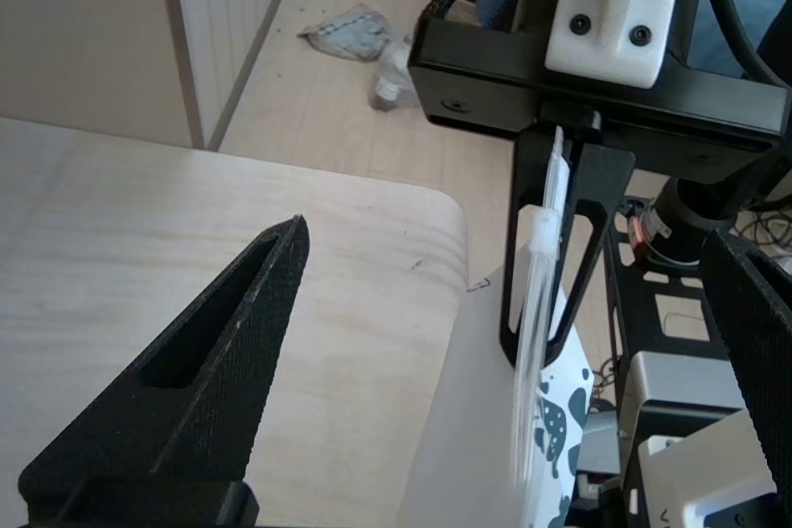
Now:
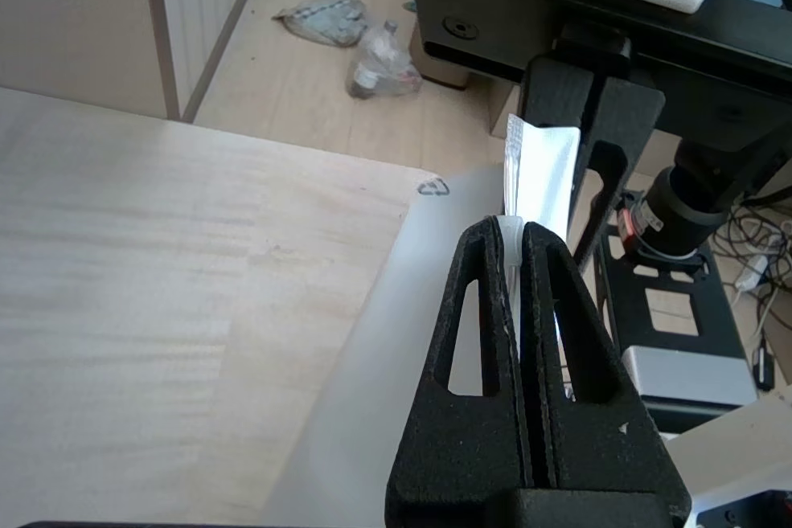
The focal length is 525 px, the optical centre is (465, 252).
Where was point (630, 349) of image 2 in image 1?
[639, 355]
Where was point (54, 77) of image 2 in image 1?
[94, 115]
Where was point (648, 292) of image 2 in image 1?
[658, 298]
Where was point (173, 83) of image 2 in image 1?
[196, 112]
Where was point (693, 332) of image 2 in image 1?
[704, 337]
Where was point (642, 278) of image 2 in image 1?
[652, 284]
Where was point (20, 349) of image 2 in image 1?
[67, 359]
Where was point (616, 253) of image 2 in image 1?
[626, 260]
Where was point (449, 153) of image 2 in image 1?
[470, 161]
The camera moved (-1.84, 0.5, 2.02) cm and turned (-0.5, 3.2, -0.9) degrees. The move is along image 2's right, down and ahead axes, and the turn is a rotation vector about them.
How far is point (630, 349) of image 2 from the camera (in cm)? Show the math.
Same point in image 1: (639, 355)
Lens distortion: small
With the camera's turn undone = (639, 355) rotated by (0.5, -3.2, 0.9) degrees = (605, 351)
Disparity in x = 605 - 630 = -25 px
Pixels from centre = 605 - 465 = 140 px
Depth = (focal length × move right - pixels from centre × move ahead) / disparity = (525 × (-1.84) - 140 × 2.02) / (-25) = (-966 - 282.8) / (-25) = -1248.8 / (-25) = 50.0 cm
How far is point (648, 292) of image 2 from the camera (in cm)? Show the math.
Same point in image 1: (658, 298)
Lens distortion: small
With the camera's turn undone = (658, 298) rotated by (0.5, -3.2, 0.9) degrees = (625, 295)
Disparity in x = 625 - 648 = -23 px
Pixels from centre = 625 - 465 = 160 px
Depth = (focal length × move right - pixels from centre × move ahead) / disparity = (525 × (-1.84) - 160 × 2.02) / (-23) = (-966 - 323.2) / (-23) = -1289.2 / (-23) = 56.1 cm
